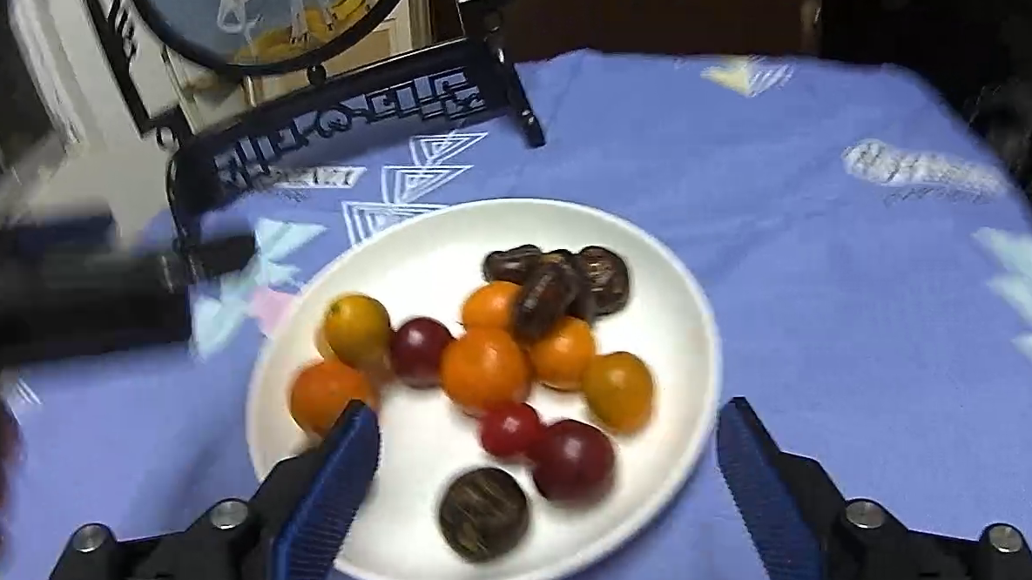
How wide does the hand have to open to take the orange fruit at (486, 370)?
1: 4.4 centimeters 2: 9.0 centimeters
1
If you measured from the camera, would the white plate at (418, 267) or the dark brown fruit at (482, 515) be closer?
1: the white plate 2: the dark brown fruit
2
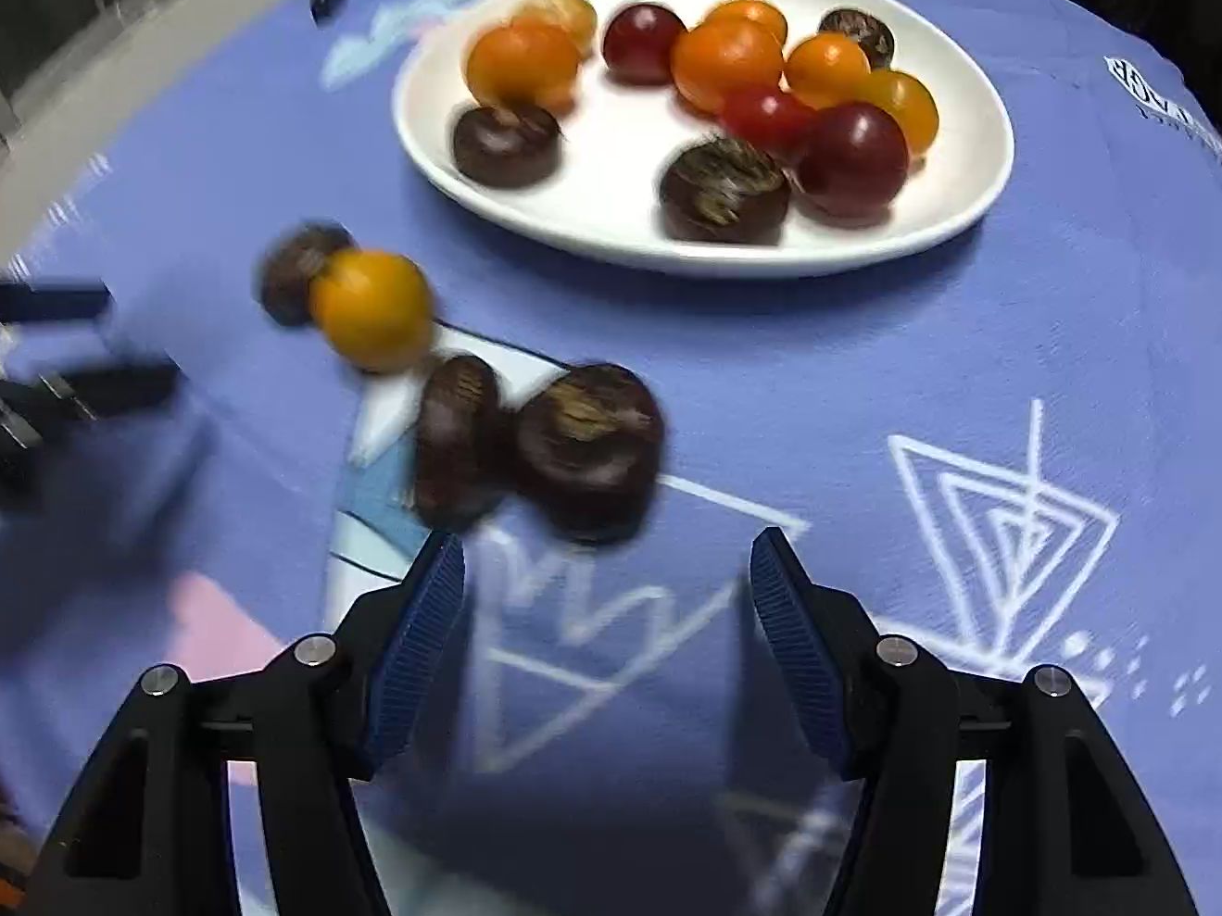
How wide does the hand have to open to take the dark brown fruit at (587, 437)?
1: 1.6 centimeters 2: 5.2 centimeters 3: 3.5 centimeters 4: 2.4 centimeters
3
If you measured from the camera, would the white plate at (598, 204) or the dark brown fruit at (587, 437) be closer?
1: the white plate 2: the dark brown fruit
2
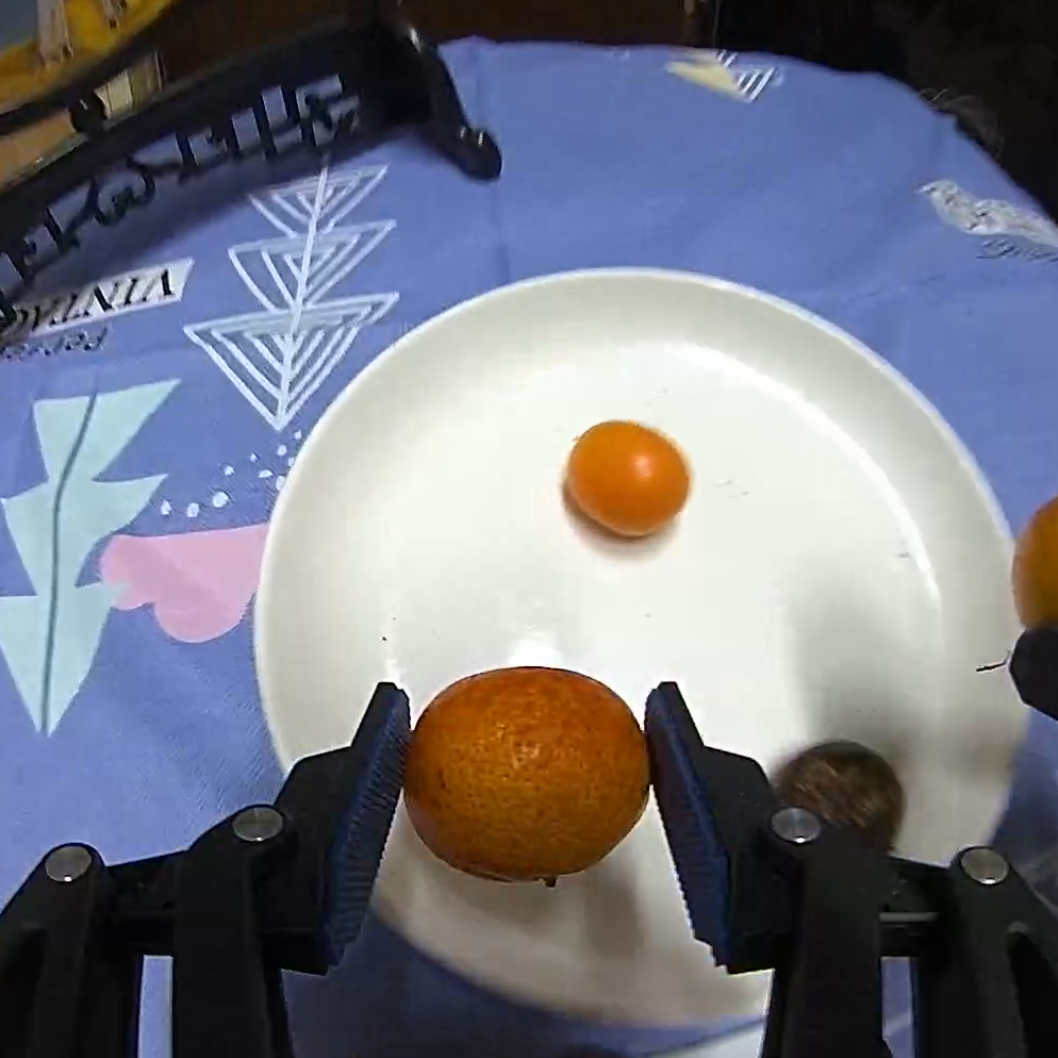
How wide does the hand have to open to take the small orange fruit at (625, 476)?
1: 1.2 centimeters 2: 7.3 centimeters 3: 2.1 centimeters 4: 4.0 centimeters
4
